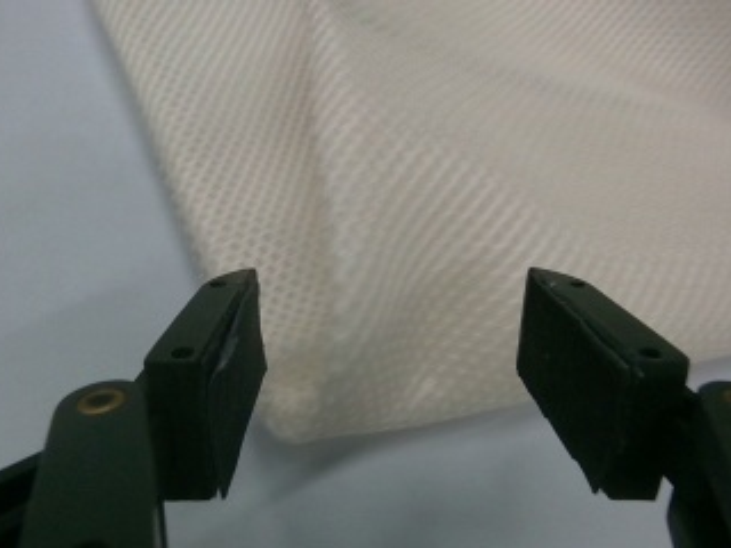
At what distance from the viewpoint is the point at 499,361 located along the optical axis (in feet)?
0.42

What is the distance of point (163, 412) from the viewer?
0.218ft

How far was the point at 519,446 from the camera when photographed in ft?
0.47

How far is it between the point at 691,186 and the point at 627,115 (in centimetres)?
4.0

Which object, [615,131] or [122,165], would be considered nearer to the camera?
[122,165]

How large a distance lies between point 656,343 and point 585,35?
209 mm

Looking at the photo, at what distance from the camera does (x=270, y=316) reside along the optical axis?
0.430 feet

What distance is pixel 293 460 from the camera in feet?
0.42

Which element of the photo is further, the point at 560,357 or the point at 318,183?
the point at 318,183

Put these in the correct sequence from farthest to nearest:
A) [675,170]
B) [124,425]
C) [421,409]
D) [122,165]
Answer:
[675,170] > [122,165] > [421,409] > [124,425]

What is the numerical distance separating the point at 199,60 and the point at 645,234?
17.6 cm

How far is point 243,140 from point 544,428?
0.442ft

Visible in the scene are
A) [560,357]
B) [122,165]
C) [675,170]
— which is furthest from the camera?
[675,170]

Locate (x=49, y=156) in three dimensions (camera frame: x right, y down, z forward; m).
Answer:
(-0.102, -0.038, 0.154)

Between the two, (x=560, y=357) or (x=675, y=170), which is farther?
(x=675, y=170)

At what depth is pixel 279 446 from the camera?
0.417ft

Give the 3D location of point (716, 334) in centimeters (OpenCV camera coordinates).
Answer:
(11.6, 2.0, 16.9)

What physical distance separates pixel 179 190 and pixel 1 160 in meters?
0.06

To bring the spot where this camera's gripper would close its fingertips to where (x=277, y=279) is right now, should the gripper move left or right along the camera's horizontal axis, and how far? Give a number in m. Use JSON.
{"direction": "left", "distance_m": 0.029}

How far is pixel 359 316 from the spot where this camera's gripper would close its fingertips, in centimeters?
0.7

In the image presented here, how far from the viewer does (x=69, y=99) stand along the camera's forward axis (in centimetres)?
16.5

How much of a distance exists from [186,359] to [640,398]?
6.1cm

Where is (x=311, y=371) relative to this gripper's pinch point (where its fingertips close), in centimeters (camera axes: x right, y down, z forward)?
(-1.7, 1.6, 0.6)

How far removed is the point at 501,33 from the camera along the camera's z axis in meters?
0.22

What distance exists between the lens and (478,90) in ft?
0.67

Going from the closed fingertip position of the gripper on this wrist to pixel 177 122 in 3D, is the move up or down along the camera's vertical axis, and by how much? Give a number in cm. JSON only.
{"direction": "up", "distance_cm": 6.0}

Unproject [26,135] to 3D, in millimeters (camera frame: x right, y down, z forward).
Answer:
(-111, -45, 156)
